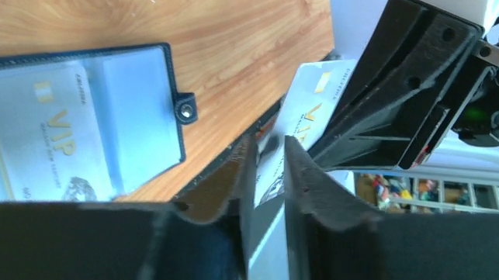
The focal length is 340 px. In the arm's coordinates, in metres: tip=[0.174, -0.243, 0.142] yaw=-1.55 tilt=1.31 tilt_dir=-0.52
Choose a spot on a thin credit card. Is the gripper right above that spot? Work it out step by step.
Thin credit card: at (39, 112)
Where the gripper would land: (88, 136)
Error right in the picture ≈ -0.030 m
Error up in the picture ≈ 0.013 m
Picture right, in the arm's axes = (cos(yaw), sin(yaw)) = (cos(-1.55), sin(-1.55)) = (0.021, -1.000)
Picture up, in the arm's axes = (-sin(yaw), cos(yaw)) = (1.000, 0.021)
Move = error right × picture right + error up × picture up = -0.030 × (0.021, -1.000) + 0.013 × (1.000, 0.021) = (0.012, 0.030) m
New position = tip + move = (0.174, -0.243) + (0.012, 0.030) = (0.186, -0.213) m
Length of the move = √(0.012² + 0.030²) = 0.032 m
Lined up (within 0.02 m)? 0.032 ≥ 0.02, so no
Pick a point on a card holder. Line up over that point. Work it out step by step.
Card holder: at (128, 87)
Where the gripper would land: (88, 136)
Error right in the picture ≈ 0.027 m
Error up in the picture ≈ 0.033 m
Picture right, in the arm's axes = (cos(yaw), sin(yaw)) = (cos(-1.55), sin(-1.55)) = (0.021, -1.000)
Picture up, in the arm's axes = (-sin(yaw), cos(yaw)) = (1.000, 0.021)
Move = error right × picture right + error up × picture up = 0.027 × (0.021, -1.000) + 0.033 × (1.000, 0.021) = (0.034, -0.026) m
New position = tip + move = (0.174, -0.243) + (0.034, -0.026) = (0.208, -0.269) m
Length of the move = √(0.034² + (-0.026)²) = 0.043 m
Lined up before moving (within 0.02 m)? 0.043 ≥ 0.02, so no
